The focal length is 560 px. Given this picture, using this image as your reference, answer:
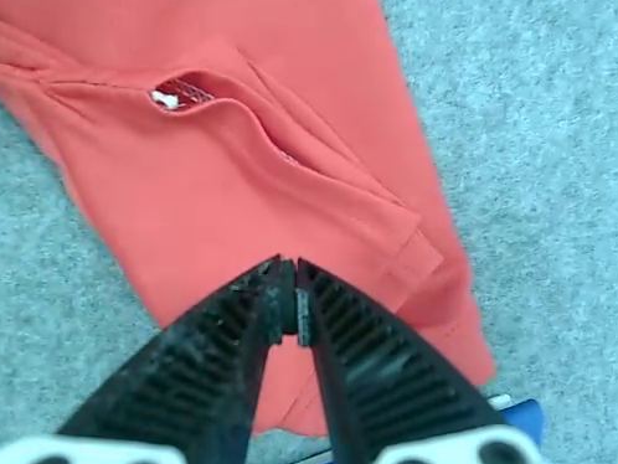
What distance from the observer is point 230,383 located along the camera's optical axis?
0.312ft

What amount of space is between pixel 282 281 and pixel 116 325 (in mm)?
115

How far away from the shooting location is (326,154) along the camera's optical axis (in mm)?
199

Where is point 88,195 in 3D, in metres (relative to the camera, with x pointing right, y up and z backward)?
(-0.072, 0.012, -0.187)

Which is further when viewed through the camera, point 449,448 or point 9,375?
point 9,375

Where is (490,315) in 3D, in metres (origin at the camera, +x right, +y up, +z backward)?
(0.079, -0.036, -0.245)

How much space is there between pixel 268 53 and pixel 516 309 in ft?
0.50

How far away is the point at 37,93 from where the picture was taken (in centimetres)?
17.6

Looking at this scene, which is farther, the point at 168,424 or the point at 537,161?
the point at 537,161

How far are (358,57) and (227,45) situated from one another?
0.05m

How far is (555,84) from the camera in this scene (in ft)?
0.70

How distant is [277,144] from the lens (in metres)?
0.20

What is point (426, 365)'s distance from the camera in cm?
9.7

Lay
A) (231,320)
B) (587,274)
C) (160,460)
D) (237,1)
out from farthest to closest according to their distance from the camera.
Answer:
(587,274), (237,1), (231,320), (160,460)

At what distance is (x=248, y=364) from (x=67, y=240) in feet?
0.42

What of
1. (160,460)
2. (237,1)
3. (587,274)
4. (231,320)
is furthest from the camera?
(587,274)

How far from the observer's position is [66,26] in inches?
7.10

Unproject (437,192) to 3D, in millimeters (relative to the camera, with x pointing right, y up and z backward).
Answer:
(50, 15, -219)

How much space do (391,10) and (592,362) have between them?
0.614ft

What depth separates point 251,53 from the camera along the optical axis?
7.53 inches

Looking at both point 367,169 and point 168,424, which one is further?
point 367,169

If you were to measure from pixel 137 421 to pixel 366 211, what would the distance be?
0.442 feet

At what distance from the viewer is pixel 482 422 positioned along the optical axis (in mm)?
86
